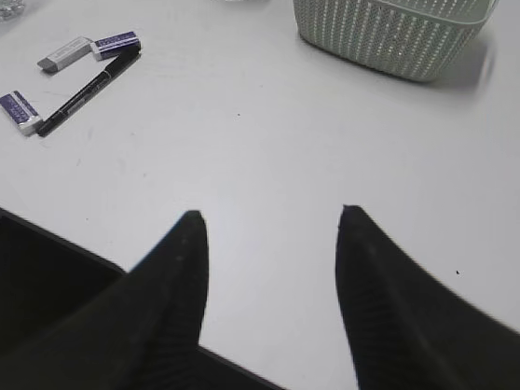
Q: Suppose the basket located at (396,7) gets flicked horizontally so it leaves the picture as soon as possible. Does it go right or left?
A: right
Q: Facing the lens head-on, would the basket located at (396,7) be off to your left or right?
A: left
